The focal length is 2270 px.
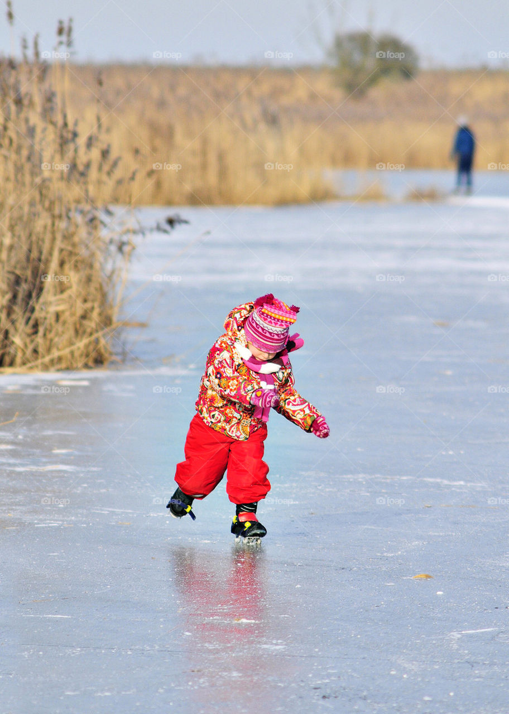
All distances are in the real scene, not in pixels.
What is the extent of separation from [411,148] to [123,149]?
2342 cm

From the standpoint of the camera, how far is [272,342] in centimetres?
818

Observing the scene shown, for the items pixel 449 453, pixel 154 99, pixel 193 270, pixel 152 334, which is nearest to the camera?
pixel 449 453

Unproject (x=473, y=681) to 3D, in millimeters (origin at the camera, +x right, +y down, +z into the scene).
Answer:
(551, 819, 5730)

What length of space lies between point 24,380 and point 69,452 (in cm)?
309

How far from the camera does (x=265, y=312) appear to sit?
8.12 metres

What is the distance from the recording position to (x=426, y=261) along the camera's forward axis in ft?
87.5

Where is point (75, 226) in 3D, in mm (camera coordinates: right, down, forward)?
(-1144, -831, 14484)

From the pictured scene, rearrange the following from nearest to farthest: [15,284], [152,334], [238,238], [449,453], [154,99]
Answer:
[449,453] → [15,284] → [152,334] → [238,238] → [154,99]

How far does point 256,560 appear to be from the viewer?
7773 mm

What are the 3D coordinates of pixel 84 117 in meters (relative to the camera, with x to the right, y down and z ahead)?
(-2.13, -3.01, 28.48)

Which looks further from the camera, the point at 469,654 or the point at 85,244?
the point at 85,244

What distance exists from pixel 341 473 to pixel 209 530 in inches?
63.7

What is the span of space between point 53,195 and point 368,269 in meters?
10.7

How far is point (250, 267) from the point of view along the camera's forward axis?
2445 centimetres

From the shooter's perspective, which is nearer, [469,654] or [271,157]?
[469,654]

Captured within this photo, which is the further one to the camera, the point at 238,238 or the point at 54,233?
the point at 238,238

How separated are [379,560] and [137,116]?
100ft

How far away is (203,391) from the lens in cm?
859

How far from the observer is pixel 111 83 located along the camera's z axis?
23.8 meters

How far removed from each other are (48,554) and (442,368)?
7.31 m

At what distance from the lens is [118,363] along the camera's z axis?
1488cm

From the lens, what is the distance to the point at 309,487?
9.59 meters
